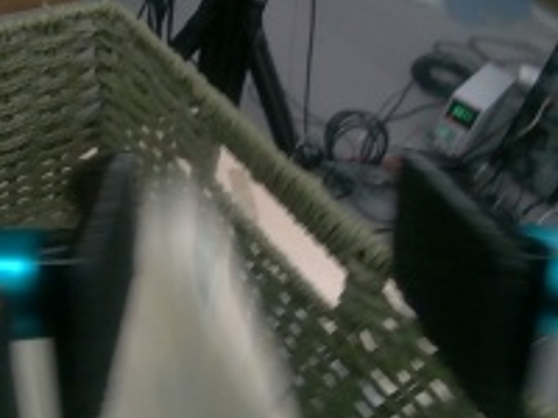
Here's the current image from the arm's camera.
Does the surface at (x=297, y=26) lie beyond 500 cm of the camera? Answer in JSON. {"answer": false}
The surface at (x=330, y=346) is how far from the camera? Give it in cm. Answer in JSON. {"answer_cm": 22.8}
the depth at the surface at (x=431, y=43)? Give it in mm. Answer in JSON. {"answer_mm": 1907}
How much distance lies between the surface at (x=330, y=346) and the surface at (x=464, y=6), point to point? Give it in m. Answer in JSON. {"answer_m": 2.116}
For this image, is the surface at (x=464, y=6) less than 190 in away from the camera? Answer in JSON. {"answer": true}
